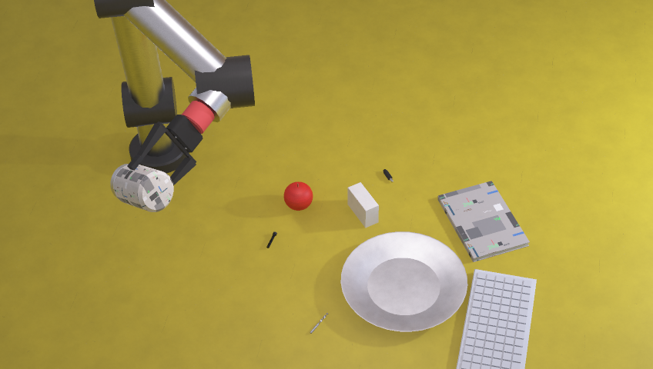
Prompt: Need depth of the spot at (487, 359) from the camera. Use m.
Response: 2.14

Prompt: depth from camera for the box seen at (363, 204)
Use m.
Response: 2.37

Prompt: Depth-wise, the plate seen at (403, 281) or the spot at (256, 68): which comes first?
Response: plate seen at (403, 281)

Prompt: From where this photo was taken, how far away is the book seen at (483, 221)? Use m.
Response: 2.39

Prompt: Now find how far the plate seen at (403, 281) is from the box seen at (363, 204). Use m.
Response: 0.20

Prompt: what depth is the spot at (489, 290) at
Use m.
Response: 2.26

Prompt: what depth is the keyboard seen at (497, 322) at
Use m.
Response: 2.21

